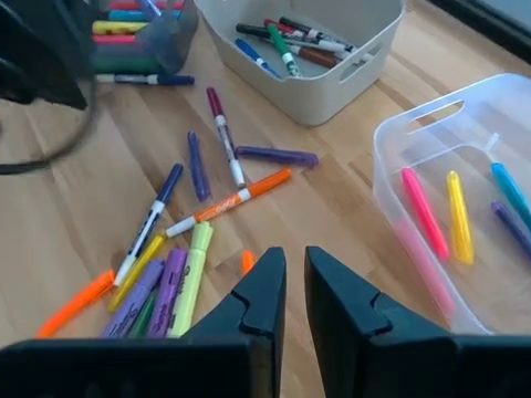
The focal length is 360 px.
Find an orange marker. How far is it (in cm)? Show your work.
Pixel: (277, 178)
Edge pixels: (166, 234), (290, 172)
Span in pixels = sqrt((290 - 166)^2 + (234 - 172)^2) = 139 px
True span ≈ 13.7 cm
Distance = focal length * true span / span in pixels = 360 * 13.7 / 139 = 35.5 cm
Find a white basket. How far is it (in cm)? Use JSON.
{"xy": [361, 21], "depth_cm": 39.4}
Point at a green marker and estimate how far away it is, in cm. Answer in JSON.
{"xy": [287, 56], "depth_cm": 40.4}
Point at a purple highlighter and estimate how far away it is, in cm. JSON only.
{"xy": [122, 321], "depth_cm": 31.1}
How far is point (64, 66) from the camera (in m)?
0.249
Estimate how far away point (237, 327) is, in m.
0.061
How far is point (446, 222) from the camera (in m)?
0.324
